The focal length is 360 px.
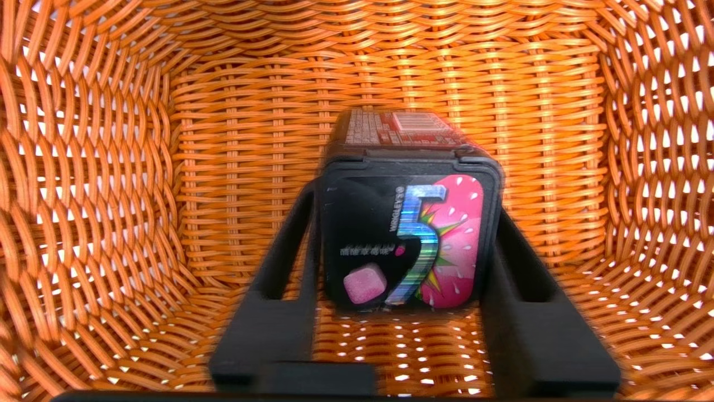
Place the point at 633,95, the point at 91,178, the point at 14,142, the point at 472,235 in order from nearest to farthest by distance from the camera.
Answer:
the point at 472,235, the point at 14,142, the point at 91,178, the point at 633,95

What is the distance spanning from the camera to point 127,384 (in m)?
0.14

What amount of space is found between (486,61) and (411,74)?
4.0 cm

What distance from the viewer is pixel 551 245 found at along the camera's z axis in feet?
0.63

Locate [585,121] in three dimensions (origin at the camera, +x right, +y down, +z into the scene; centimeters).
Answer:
(12.0, -4.3, 19.1)

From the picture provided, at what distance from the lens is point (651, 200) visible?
169 millimetres

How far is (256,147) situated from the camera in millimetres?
197

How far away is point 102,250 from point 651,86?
0.26m

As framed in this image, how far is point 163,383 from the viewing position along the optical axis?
13.8cm

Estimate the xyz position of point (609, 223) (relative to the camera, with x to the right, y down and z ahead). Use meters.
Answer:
(0.132, 0.011, 0.190)

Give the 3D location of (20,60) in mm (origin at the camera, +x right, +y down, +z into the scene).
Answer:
(-123, -52, 130)

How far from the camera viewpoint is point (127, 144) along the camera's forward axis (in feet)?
0.57

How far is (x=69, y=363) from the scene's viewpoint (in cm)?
13.6

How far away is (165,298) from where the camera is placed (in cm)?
18.2

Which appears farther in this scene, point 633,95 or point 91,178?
point 633,95

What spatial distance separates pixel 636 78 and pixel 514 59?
0.189 ft

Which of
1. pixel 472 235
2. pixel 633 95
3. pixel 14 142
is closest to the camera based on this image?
pixel 472 235

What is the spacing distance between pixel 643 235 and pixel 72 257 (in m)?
0.25

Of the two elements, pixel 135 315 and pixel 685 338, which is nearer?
pixel 685 338

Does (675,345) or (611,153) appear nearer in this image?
(675,345)

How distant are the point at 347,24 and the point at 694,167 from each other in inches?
6.55

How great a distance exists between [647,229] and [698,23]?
89 millimetres

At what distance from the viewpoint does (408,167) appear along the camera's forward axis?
0.259 feet
